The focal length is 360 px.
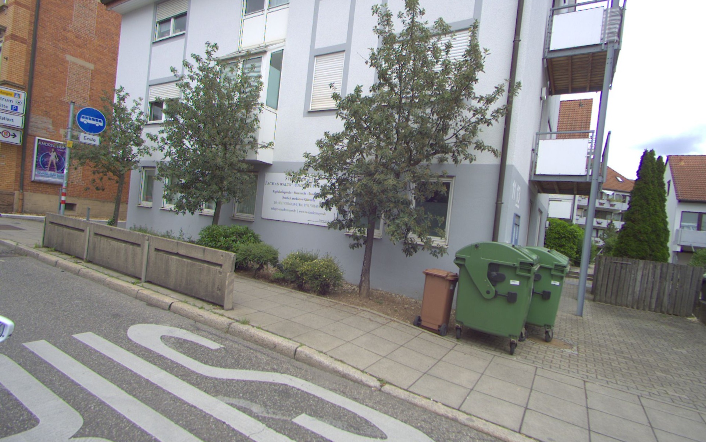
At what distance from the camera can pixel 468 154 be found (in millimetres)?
6016

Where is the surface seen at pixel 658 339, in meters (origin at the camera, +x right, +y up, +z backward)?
(5.71, -1.97, -6.82)

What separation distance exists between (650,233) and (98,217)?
957 inches

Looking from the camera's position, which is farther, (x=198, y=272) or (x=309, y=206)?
(x=309, y=206)

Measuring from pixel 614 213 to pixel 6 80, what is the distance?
68424 mm

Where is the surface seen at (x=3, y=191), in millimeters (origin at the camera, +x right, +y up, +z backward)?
(-14625, 1563, -15115)

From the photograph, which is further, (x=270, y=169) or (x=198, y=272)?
(x=270, y=169)

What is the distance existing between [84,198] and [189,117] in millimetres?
13467

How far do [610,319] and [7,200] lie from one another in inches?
859

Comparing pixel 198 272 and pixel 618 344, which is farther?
pixel 618 344

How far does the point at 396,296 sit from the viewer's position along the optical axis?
7.47m

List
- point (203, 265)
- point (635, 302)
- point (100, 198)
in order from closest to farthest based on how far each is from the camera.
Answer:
1. point (203, 265)
2. point (635, 302)
3. point (100, 198)

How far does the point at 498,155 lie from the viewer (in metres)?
5.98

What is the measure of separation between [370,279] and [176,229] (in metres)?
7.99

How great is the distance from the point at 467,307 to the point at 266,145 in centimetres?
667

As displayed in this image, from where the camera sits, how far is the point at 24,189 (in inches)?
622

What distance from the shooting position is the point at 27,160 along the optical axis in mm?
15809

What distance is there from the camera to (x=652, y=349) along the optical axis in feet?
20.1

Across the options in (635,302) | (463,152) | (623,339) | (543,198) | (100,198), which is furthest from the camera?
(100,198)

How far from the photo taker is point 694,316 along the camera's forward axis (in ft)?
29.7

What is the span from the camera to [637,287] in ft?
31.8

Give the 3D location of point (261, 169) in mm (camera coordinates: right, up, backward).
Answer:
(-2558, 1622, -9995)

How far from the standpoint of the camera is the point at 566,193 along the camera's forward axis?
1056 cm
